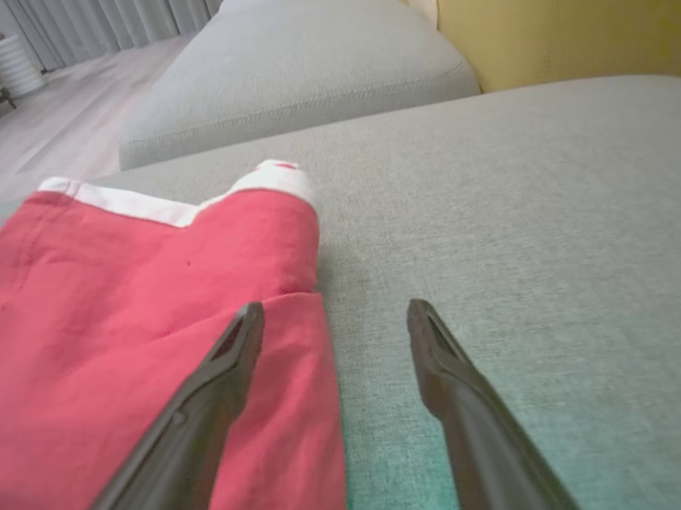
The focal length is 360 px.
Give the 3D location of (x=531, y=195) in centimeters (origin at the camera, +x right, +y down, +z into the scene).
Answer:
(10.7, -3.3, 20.4)

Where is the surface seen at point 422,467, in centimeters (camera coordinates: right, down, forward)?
(2.7, 7.0, 11.2)

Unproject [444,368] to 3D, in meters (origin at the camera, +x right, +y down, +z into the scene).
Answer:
(0.023, 0.025, 0.078)

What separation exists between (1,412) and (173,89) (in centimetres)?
58.6

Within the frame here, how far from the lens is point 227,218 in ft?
0.48

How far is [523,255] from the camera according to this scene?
172 millimetres

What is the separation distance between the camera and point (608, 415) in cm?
11.7

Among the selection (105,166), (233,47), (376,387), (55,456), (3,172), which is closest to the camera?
(55,456)

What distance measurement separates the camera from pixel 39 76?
2.65 meters

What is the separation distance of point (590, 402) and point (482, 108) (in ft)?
0.85

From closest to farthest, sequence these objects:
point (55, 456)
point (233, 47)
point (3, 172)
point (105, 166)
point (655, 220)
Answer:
point (55, 456) → point (655, 220) → point (233, 47) → point (105, 166) → point (3, 172)

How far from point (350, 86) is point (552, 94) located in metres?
0.27

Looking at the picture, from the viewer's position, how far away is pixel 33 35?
298.7cm

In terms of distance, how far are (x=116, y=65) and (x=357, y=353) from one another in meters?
3.45

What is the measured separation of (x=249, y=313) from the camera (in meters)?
0.10

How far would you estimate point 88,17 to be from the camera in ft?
9.77

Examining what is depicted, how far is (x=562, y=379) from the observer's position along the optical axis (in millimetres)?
127

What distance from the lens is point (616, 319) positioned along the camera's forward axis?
0.14 m

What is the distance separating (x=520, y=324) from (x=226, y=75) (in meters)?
0.57

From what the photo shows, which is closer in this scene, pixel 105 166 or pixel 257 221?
pixel 257 221

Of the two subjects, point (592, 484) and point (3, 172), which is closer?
point (592, 484)

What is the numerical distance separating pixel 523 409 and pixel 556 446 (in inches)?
0.57

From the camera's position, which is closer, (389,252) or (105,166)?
(389,252)
